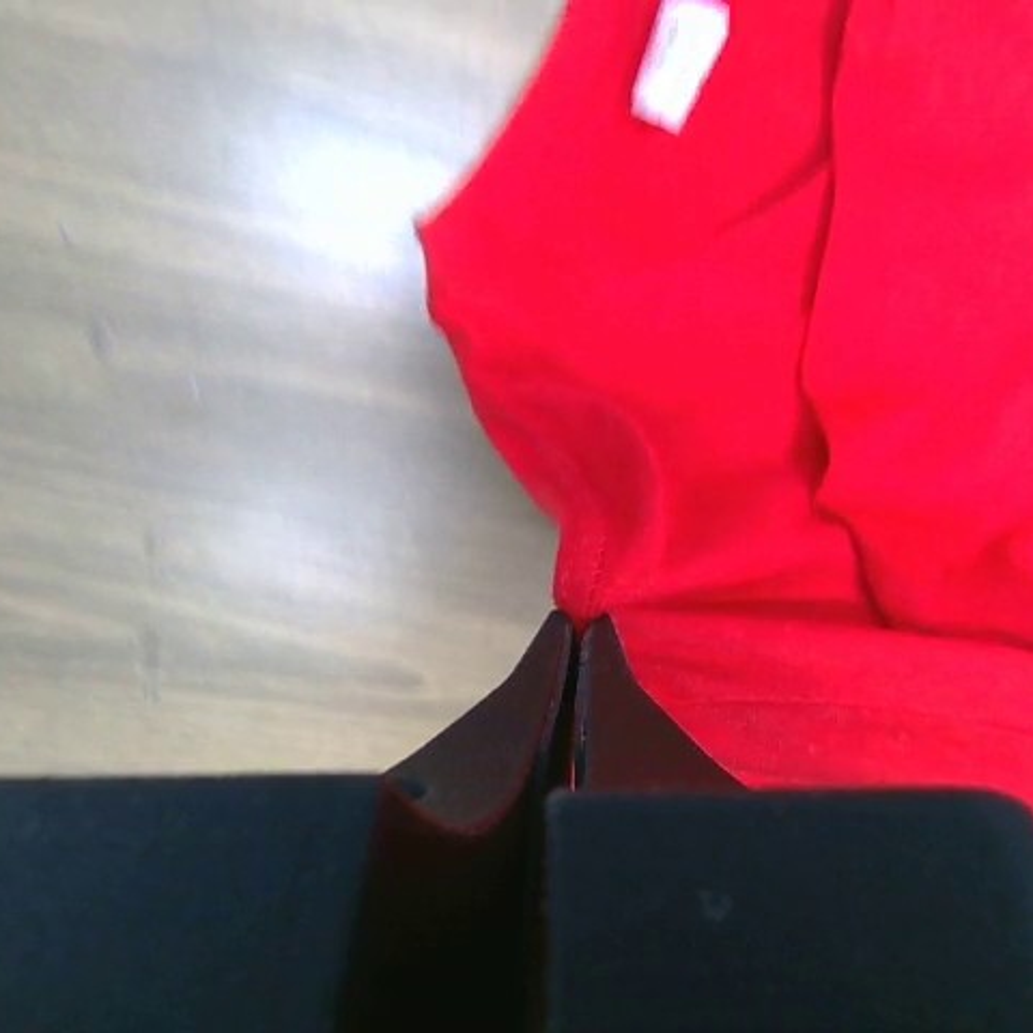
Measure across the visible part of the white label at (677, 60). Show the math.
True size ≈ 1.6 cm
Edge pixels: (649, 51), (710, 71)
Apparent size = sqrt((710 - 649)^2 + (71 - 51)^2) = 64 px
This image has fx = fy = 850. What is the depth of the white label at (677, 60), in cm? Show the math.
Depth = focal length * true size / apparent size = 850 * 1.6 / 64 = 21.2 cm
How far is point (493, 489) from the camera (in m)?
0.242
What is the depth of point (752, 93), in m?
0.215
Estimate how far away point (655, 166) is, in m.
0.216
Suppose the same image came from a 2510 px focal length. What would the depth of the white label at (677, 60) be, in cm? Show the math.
Depth = focal length * true size / apparent size = 2510 * 1.6 / 64 = 62.8 cm
